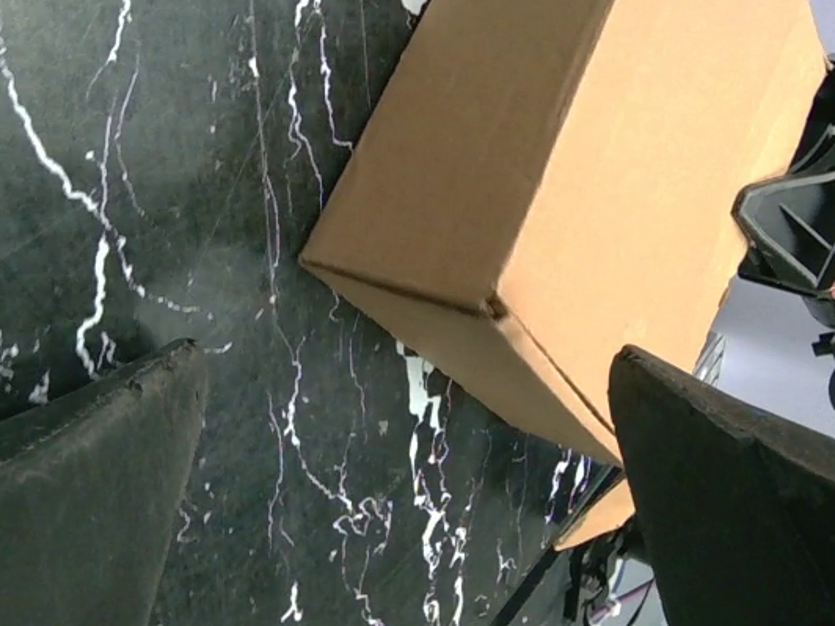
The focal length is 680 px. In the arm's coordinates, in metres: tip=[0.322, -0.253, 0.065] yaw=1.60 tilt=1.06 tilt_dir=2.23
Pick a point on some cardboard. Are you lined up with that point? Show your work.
Cardboard: pixel (597, 99)
Where the gripper would land if lowered straight down: (256, 309)
Gap right in the image ≈ 0.060 m
Gap up in the image ≈ 0.052 m
Image right, in the arm's axes = (cos(yaw), sin(yaw)) = (cos(1.60), sin(1.60)) = (-0.029, 1.000)
Image up, in the arm's axes = (-sin(yaw), cos(yaw)) = (-1.000, -0.029)
Move = gap right × image right + gap up × image up = 0.060 × (-0.029, 1.000) + 0.052 × (-1.000, -0.029) = (-0.054, 0.058) m
Goal = tip + move = (0.322, -0.253) + (-0.054, 0.058) = (0.268, -0.195) m
Length of the move = √((-0.054)² + 0.058²) = 0.079 m
Lined up (within 0.02 m)? 0.079 ≥ 0.02, so no
